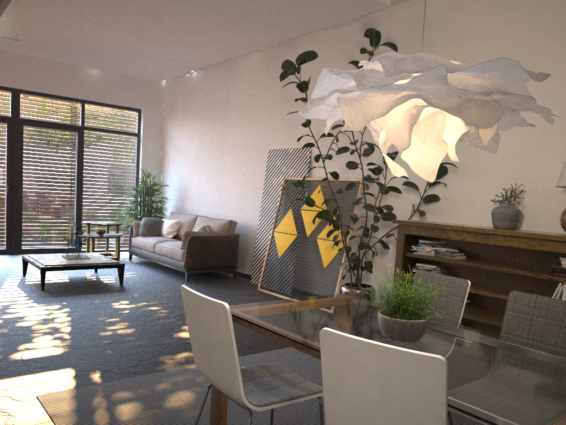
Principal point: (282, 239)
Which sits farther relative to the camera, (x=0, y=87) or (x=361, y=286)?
(x=0, y=87)

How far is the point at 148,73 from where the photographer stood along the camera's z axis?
29.6 ft

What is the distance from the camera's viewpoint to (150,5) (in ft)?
18.5

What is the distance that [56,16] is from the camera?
6208 millimetres

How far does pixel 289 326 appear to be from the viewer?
2393 mm

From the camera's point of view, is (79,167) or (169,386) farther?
(79,167)

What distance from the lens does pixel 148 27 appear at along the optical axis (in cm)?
642

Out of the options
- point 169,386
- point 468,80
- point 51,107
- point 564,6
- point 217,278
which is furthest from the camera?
point 51,107

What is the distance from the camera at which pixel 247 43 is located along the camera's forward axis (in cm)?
682

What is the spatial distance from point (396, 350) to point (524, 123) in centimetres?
150

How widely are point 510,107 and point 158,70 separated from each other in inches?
304

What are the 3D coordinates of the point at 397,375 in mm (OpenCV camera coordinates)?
(348, 412, 1485)

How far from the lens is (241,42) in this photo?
268 inches

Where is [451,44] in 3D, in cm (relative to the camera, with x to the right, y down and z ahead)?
(171, -198, 498)

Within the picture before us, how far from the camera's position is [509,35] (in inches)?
178

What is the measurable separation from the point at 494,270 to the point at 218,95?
587 cm

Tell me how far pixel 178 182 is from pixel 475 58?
631cm

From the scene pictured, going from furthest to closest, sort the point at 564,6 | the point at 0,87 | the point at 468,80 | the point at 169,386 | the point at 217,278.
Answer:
the point at 0,87, the point at 217,278, the point at 564,6, the point at 169,386, the point at 468,80

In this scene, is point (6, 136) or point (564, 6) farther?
point (6, 136)

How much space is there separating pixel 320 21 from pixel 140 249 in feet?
15.7

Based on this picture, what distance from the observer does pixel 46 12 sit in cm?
606

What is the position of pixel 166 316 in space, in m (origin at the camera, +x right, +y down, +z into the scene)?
(-1.23, 0.82, 5.16)

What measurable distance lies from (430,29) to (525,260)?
2599 millimetres
